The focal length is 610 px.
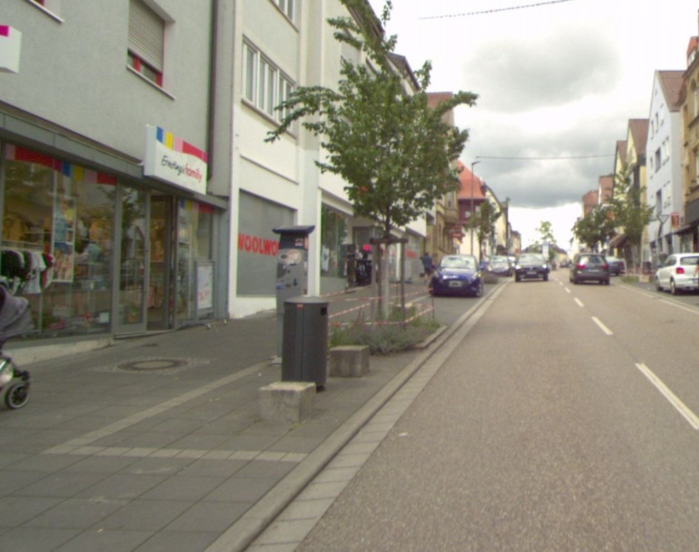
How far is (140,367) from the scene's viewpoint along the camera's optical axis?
9.79 m

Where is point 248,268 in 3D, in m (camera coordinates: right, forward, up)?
(-2.06, 15.55, 0.18)

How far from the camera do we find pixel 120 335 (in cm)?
1120

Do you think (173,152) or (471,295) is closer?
(173,152)

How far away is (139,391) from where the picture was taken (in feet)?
26.9

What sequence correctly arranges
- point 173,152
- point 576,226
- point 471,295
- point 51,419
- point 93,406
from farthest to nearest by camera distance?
point 576,226 → point 471,295 → point 173,152 → point 93,406 → point 51,419

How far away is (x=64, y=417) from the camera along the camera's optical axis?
7.13 m

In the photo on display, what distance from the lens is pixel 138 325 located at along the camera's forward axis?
11679mm

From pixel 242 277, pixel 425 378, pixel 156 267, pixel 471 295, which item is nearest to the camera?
pixel 425 378

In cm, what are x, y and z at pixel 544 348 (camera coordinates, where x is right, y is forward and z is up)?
(339, 1005, -128)

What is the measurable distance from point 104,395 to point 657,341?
27.8ft

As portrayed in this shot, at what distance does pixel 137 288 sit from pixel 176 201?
1947mm

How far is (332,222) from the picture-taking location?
2220cm

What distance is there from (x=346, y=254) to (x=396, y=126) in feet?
37.6

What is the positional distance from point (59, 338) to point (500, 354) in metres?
6.48

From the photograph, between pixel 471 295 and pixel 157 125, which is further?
pixel 471 295

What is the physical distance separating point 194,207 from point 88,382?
17.2 feet

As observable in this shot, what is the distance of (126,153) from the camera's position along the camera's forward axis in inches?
455

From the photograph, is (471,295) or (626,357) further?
(471,295)

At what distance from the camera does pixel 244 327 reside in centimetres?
1414

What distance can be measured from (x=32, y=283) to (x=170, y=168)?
9.66ft

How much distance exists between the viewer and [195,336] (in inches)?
506

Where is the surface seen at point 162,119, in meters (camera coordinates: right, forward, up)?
(-3.16, 12.64, 2.91)
